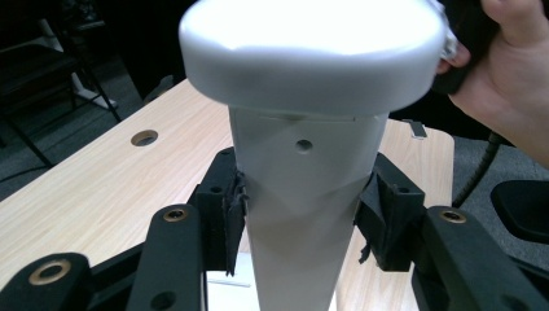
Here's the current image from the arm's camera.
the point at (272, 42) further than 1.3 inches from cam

yes

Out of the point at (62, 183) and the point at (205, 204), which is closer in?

the point at (205, 204)

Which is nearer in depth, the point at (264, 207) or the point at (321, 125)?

the point at (321, 125)

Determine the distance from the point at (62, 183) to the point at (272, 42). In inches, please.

20.4 inches

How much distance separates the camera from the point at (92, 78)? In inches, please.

58.9 inches

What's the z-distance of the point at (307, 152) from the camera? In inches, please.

3.0 inches

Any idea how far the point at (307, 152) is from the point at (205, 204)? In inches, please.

1.2 inches

